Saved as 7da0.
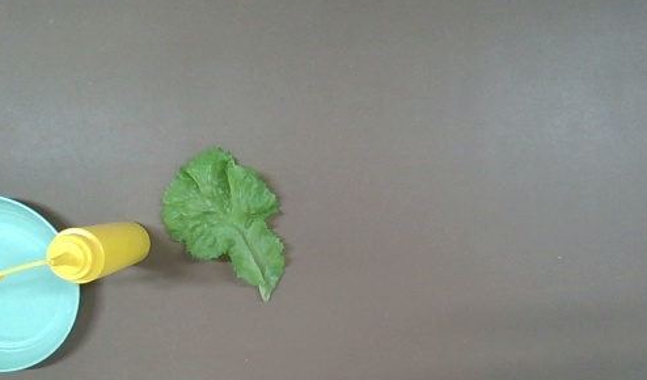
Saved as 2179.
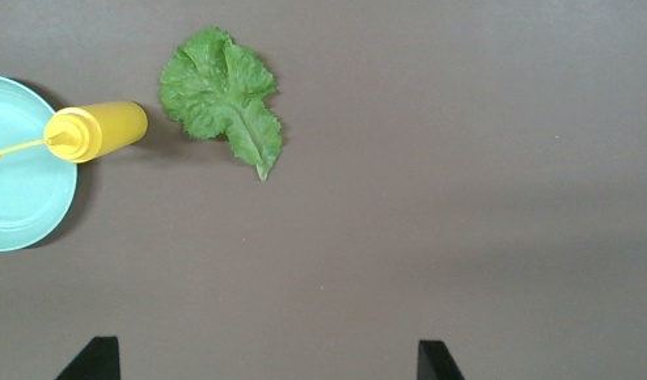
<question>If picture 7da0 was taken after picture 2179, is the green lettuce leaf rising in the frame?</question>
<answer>No</answer>
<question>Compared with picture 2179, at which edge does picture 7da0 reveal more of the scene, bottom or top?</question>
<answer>Top</answer>
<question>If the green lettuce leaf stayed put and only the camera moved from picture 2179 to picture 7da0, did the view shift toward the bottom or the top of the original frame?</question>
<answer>The top</answer>
